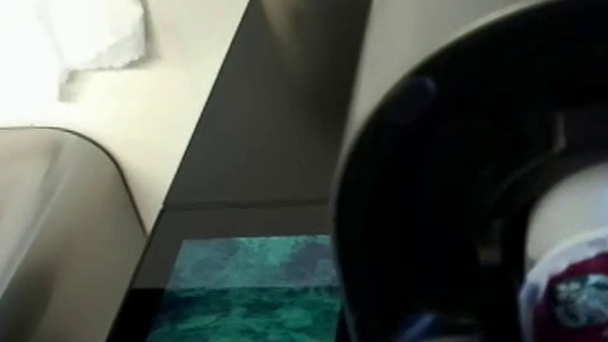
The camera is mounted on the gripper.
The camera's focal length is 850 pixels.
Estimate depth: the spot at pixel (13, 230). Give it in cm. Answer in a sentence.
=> Relative to the camera, the spot at pixel (13, 230) sits at a depth of 49.3 cm.
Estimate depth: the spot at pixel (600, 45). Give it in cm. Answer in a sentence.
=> Relative to the camera, the spot at pixel (600, 45) sits at a depth of 14.3 cm.
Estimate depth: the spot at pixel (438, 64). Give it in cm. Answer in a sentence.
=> Relative to the camera, the spot at pixel (438, 64) sits at a depth of 14.9 cm.
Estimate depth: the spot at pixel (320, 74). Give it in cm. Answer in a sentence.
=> Relative to the camera, the spot at pixel (320, 74) sits at a depth of 35.5 cm.
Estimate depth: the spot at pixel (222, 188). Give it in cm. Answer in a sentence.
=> Relative to the camera, the spot at pixel (222, 188) sits at a depth of 30.5 cm.
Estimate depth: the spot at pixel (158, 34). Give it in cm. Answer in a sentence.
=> Relative to the camera, the spot at pixel (158, 34) sits at a depth of 50.3 cm.
